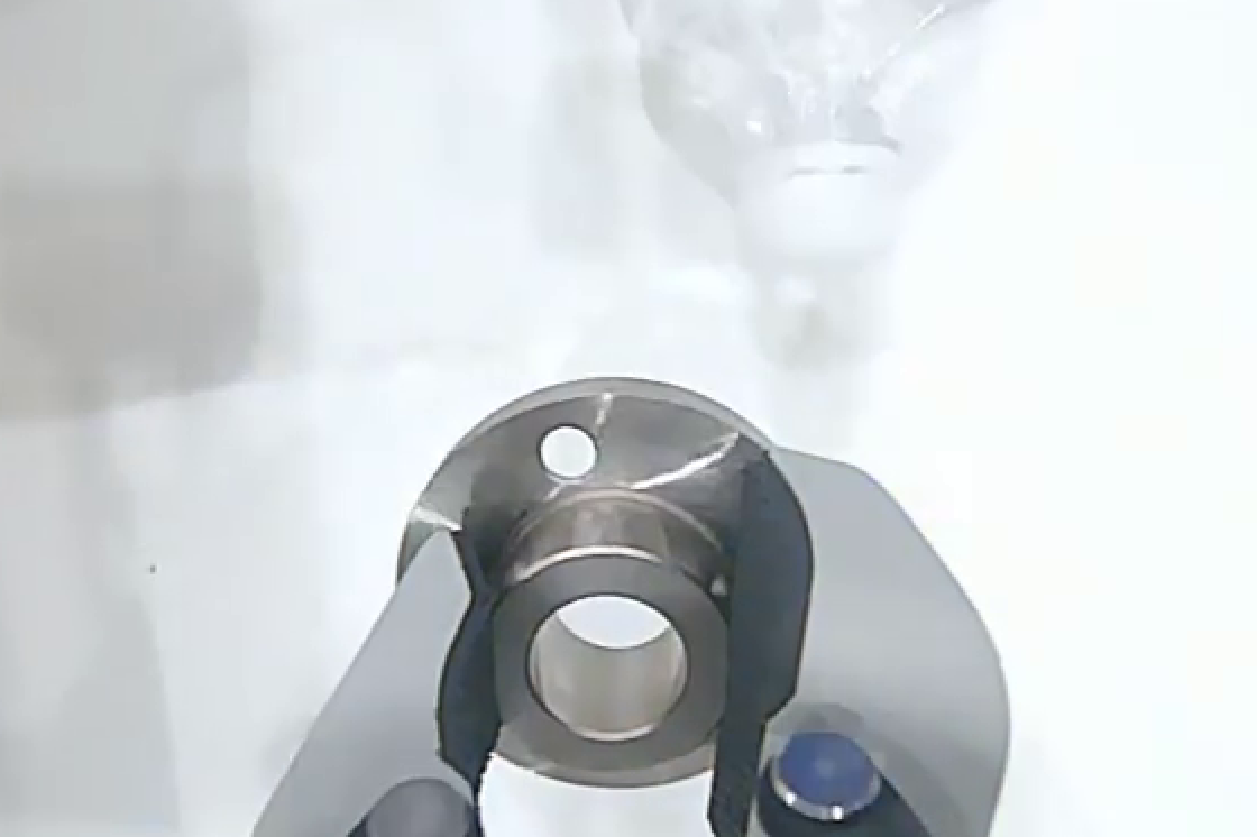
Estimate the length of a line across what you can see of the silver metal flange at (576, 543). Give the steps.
Actual size: about 4.7 cm
Endpoints: (535, 770), (607, 379)
Apparent size = sqrt((607 - 535)^2 + (770 - 379)^2) = 398 px
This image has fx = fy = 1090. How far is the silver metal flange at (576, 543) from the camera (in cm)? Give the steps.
Depth = focal length * actual size / apparent size = 1090 * 4.7 / 398 = 12.9 cm
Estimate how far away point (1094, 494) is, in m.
0.24
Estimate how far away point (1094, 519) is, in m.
0.24
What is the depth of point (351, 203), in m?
0.25
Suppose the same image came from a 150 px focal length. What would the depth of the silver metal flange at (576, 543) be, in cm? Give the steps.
Depth = focal length * actual size / apparent size = 150 * 4.7 / 398 = 1.8 cm
